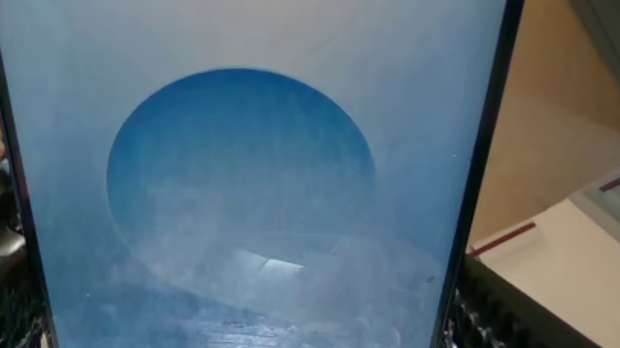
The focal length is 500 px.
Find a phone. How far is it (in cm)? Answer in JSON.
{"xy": [249, 11], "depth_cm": 7.5}
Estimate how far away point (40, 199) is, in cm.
8.7
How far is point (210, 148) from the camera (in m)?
0.083
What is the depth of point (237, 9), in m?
0.075
